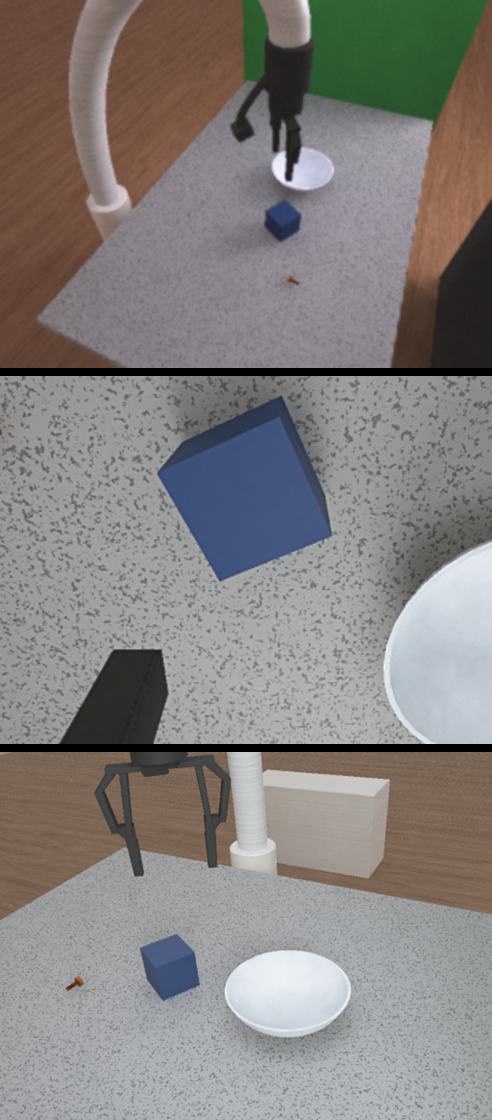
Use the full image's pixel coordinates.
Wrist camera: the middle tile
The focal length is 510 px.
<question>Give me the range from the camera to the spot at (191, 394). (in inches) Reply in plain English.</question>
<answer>Roughly 9.6 in.</answer>
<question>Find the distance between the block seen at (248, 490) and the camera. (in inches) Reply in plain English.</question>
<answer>8.2 in.</answer>
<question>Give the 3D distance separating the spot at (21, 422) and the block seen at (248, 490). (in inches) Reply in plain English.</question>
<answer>They're about 4.9 in apart.</answer>
